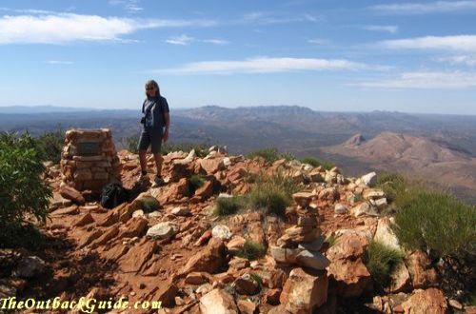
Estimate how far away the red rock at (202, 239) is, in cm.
676.6
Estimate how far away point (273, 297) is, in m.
5.328
